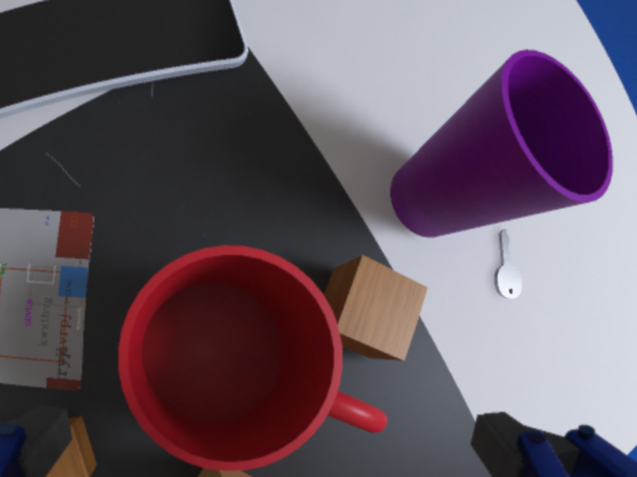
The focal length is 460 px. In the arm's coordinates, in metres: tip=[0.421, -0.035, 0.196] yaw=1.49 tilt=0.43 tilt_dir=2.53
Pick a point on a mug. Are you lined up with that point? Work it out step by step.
Mug: pixel (235, 360)
Spot straight below the gripper: (220, 389)
Error right in the picture ≈ 0.007 m
Error up in the picture ≈ 0.014 m
Picture right, in the arm's axes = (cos(yaw), sin(yaw)) = (cos(1.49), sin(1.49)) = (0.081, 0.997)
Picture up, in the arm's axes = (-sin(yaw), cos(yaw)) = (-0.997, 0.081)
Move = error right * picture right + error up * picture up = 0.007 * (0.081, 0.997) + 0.014 * (-0.997, 0.081) = (-0.013, 0.008) m
Target = tip + move = (0.421, -0.035) + (-0.013, 0.008) = (0.408, -0.027) m
Length of the move = sqrt((-0.013)^2 + 0.008^2) = 0.015 m
Lined up (within 0.02 m)? 0.015 < 0.02, so yes
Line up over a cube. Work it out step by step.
Cube: pixel (72, 458)
Spot straight below the gripper: (220, 389)
Error right in the picture ≈ -0.066 m
Error up in the picture ≈ -0.030 m
Picture right, in the arm's axes = (cos(yaw), sin(yaw)) = (cos(1.49), sin(1.49)) = (0.081, 0.997)
Picture up, in the arm's axes = (-sin(yaw), cos(yaw)) = (-0.997, 0.081)
Move = error right * picture right + error up * picture up = -0.066 * (0.081, 0.997) + (-0.030) * (-0.997, 0.081) = (0.025, -0.068) m
Target = tip + move = (0.421, -0.035) + (0.025, -0.068) = (0.446, -0.103) m
Length of the move = sqrt(0.025^2 + (-0.068)^2) = 0.072 m
Lined up before moving (within 0.02 m)? 0.072 >= 0.02, so no
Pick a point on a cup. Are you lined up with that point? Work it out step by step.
Cup: pixel (495, 158)
Spot straight below the gripper: (220, 389)
Error right in the picture ≈ 0.089 m
Error up in the picture ≈ 0.090 m
Picture right, in the arm's axes = (cos(yaw), sin(yaw)) = (cos(1.49), sin(1.49)) = (0.081, 0.997)
Picture up, in the arm's axes = (-sin(yaw), cos(yaw)) = (-0.997, 0.081)
Move = error right * picture right + error up * picture up = 0.089 * (0.081, 0.997) + 0.090 * (-0.997, 0.081) = (-0.083, 0.096) m
Target = tip + move = (0.421, -0.035) + (-0.083, 0.096) = (0.338, 0.061) m
Length of the move = sqrt((-0.083)^2 + 0.096^2) = 0.127 m
Lined up (within 0.02 m)? 0.127 >= 0.02, so no
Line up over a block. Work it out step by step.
Block: pixel (374, 308)
Spot straight below the gripper: (220, 389)
Error right in the picture ≈ 0.064 m
Error up in the picture ≈ 0.038 m
Picture right, in the arm's axes = (cos(yaw), sin(yaw)) = (cos(1.49), sin(1.49)) = (0.081, 0.997)
Picture up, in the arm's axes = (-sin(yaw), cos(yaw)) = (-0.997, 0.081)
Move = error right * picture right + error up * picture up = 0.064 * (0.081, 0.997) + 0.038 * (-0.997, 0.081) = (-0.033, 0.067) m
Target = tip + move = (0.421, -0.035) + (-0.033, 0.067) = (0.388, 0.032) m
Length of the move = sqrt((-0.033)^2 + 0.067^2) = 0.075 m
Lined up before moving (within 0.02 m)? 0.075 >= 0.02, so no
